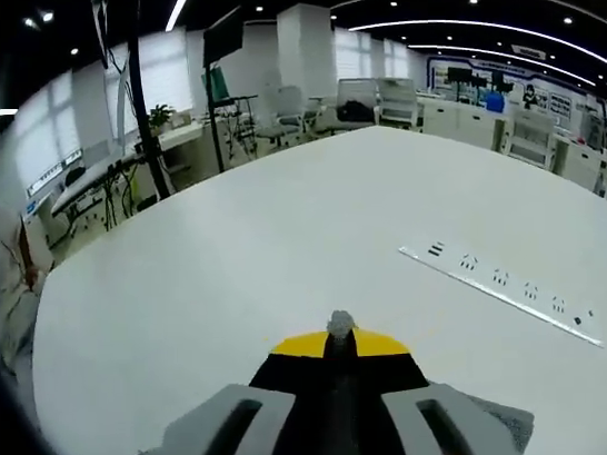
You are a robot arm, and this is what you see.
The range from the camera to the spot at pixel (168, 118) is 228.7 centimetres.
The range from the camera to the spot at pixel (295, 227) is 31.6 centimetres.
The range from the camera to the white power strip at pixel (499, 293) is 17.0 centimetres.
